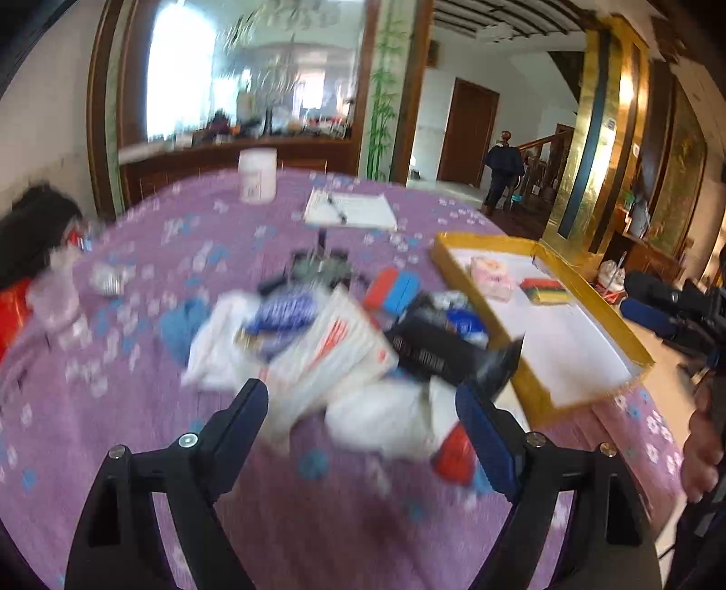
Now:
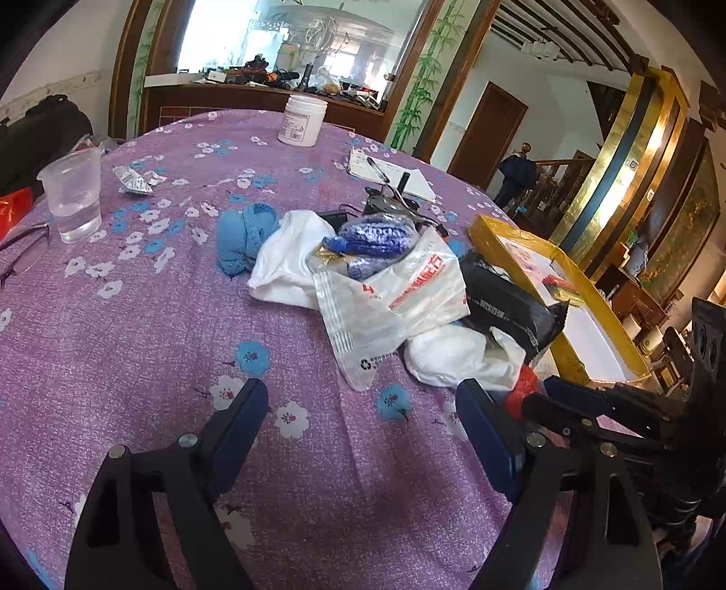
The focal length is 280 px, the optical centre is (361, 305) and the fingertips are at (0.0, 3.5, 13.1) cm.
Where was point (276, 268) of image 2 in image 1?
[201, 361]
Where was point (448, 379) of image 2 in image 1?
[362, 443]
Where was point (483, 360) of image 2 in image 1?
[410, 417]
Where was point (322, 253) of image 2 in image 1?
[243, 335]
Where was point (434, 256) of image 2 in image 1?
[337, 321]
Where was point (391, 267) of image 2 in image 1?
[298, 339]
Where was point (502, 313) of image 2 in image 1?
[438, 359]
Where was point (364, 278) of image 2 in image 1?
[274, 355]
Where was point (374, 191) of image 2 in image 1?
[298, 255]
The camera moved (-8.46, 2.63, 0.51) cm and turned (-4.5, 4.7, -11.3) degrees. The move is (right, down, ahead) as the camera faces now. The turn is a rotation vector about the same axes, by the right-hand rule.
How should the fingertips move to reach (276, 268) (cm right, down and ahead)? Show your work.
Match in image 1: (201, 361)
Lens distortion: too large to triangulate
Depth by eye ≈ 16.9 cm
Right of the camera ≈ -5.4 cm
Down from the camera ≈ -2.4 cm
From the fingertips = (right, down, depth) - fingertips = (-5.4, -2.4, 16.9) - (0.0, 3.5, 13.1) = (-5.4, -5.9, 3.8) cm
Is that point where the fingertips would close? no
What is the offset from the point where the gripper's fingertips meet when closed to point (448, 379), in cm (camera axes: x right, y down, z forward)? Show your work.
Match in image 1: (362, 443)
Lens distortion: small
With the camera's turn undone = (362, 443) rotated by (4.5, -4.7, 11.3) degrees = (315, 413)
Disparity in x = 315 - 448 = -133 px
Pixels from centre = 315 - 361 = -46 px
Depth = (focal length · move right - pixels from centre · move ahead) / disparity = (280 · (-8.46) - (-46) · 0.51) / (-133) = (-2368.8 - (-23.46)) / (-133) = -2345.34 / (-133) = 17.6 cm
Right of the camera ≈ 5.8 cm
Down from the camera ≈ 4.9 cm
From the fingertips = (right, down, depth) - fingertips = (5.8, 4.9, 17.6) - (0.0, 3.5, 13.1) = (5.8, 1.4, 4.5) cm
Is that point where the fingertips would close? no
